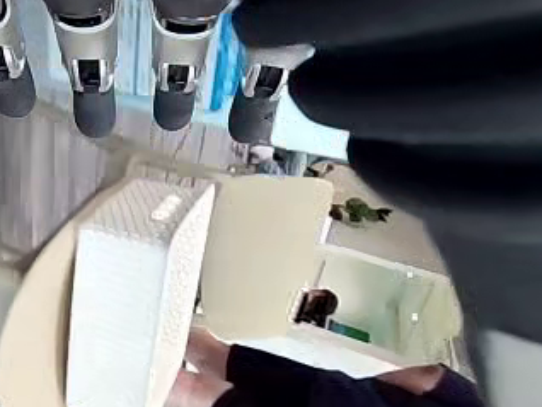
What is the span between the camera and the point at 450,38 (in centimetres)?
7.7

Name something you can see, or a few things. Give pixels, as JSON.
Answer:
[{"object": "basket", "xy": [128, 312]}, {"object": "chair", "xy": [43, 338]}]

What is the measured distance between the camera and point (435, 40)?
0.256 ft

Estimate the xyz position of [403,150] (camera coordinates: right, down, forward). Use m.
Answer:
(0.024, -0.010, 0.102)

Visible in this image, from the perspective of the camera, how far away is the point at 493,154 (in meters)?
0.095

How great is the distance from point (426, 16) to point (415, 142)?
3.5 cm

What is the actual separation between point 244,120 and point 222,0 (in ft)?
0.272

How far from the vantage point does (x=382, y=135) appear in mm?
97

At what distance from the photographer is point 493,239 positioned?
0.354ft

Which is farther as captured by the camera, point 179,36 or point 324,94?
point 179,36

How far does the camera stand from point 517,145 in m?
0.091

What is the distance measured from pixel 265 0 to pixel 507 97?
0.122ft

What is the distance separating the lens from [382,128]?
9.3 centimetres

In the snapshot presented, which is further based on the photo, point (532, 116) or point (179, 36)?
point (179, 36)

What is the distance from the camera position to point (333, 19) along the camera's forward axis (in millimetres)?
71

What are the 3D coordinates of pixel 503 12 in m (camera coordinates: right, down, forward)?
(0.025, -0.021, 0.061)

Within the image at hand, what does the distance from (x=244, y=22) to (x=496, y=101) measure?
0.132 ft
